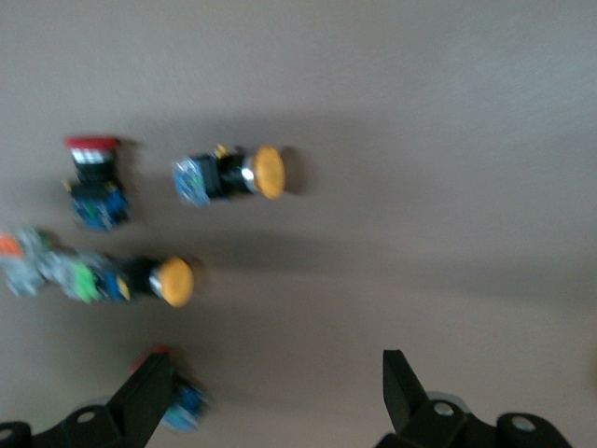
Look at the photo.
Operator: closer to camera: the point at <89, 204> or the point at <523, 24>? Reply in plain English.
Robot: Between the point at <89, 204> and the point at <523, 24>, the lens is nearest to the point at <523, 24>.
Operator: Okay, the point at <493, 304> versus the point at <201, 344>: which one's closer to the camera? Reply in plain English.
Robot: When the point at <493, 304> and the point at <201, 344> are compared by distance to the camera, the closer is the point at <493, 304>.
Operator: What's the spatial distance between the point at <34, 158> and the point at <201, 344>? Give it in inches. Reply in plain English.
Robot: The point at <34, 158> and the point at <201, 344> sit about 9.2 in from each other.
